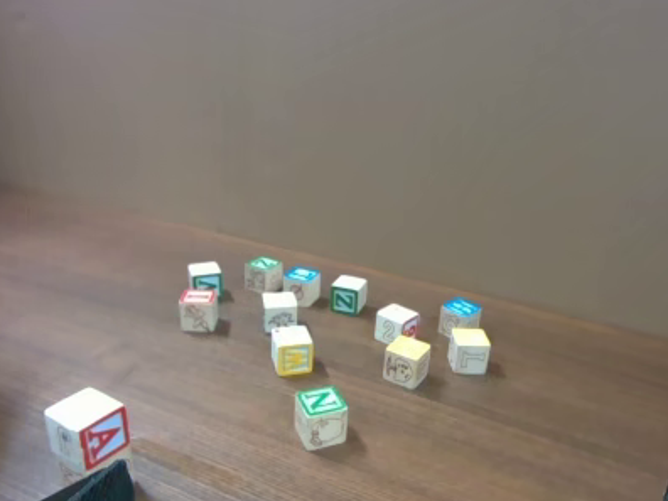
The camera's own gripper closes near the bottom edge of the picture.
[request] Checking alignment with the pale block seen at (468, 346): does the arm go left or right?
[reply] For the pale block seen at (468, 346), it's right.
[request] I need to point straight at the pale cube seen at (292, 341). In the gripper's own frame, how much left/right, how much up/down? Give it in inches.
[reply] In the gripper's frame, pointing the fingers straight at the pale cube seen at (292, 341) calls for a shift of 3.5 inches left and 6.0 inches down.
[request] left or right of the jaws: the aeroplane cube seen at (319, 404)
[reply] The aeroplane cube seen at (319, 404)? left.
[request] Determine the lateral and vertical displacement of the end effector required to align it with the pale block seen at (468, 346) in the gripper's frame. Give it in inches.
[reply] The alignment correction needed for the pale block seen at (468, 346) in the gripper's frame is 2.3 inches right and 6.6 inches down.
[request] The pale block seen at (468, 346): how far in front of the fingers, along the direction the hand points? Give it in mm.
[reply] 344 millimeters or so.
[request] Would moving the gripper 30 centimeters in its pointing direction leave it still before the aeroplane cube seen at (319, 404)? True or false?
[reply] False
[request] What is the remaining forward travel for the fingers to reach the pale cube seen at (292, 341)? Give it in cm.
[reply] Approximately 32.3 centimeters.
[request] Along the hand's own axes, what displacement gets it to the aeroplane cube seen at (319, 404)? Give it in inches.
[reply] Shift 2.2 inches left, 6.1 inches down and 9.5 inches forward.
